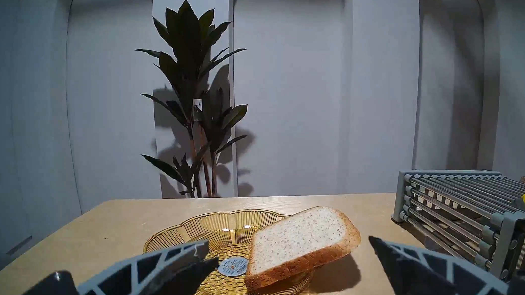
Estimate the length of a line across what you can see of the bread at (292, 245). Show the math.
Physical size ≈ 12.9 cm
Edge pixels: (248, 263), (351, 223)
Apparent size = √((351 - 248)² + (263 - 223)²) = 110 px
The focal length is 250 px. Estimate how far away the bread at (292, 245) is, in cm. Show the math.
Depth = focal length × physical size / apparent size = 250 × 12.9 / 110 = 29.3 cm
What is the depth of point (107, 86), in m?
1.564
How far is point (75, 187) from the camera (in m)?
1.667
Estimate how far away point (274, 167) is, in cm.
185.2
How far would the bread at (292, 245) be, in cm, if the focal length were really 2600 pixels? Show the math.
Depth = focal length × physical size / apparent size = 2600 × 12.9 / 110 = 304.9 cm
